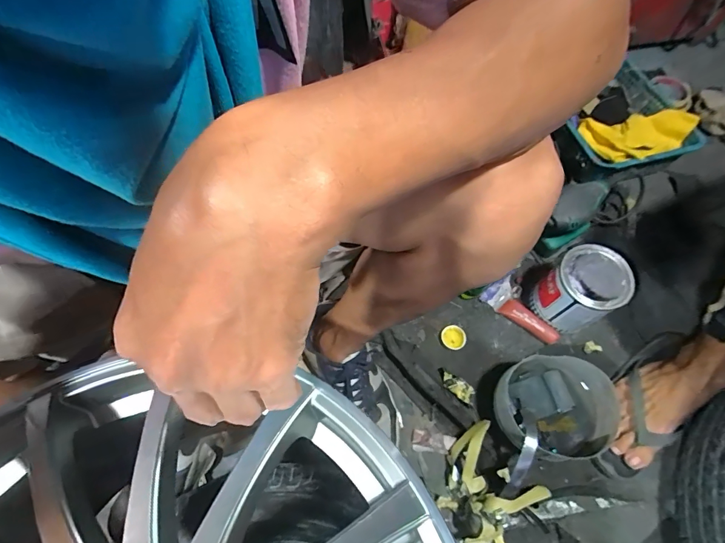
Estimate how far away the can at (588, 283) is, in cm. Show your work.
Edges: (619, 253), (551, 326)
Physical size ≈ 16.2 cm
Apparent size = √((619 - 551)² + (326 - 253)²) = 100 px
Focal length ≈ 390 px
Depth = focal length · physical size / apparent size = 390 · 16.2 / 100 = 63.2 cm
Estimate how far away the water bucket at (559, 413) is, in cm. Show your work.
Edges: (493, 407), (619, 407)
Physical size ≈ 18.8 cm
Apparent size = 619 - 493 = 126 px
Depth = focal length · physical size / apparent size = 390 · 18.8 / 126 = 58.2 cm
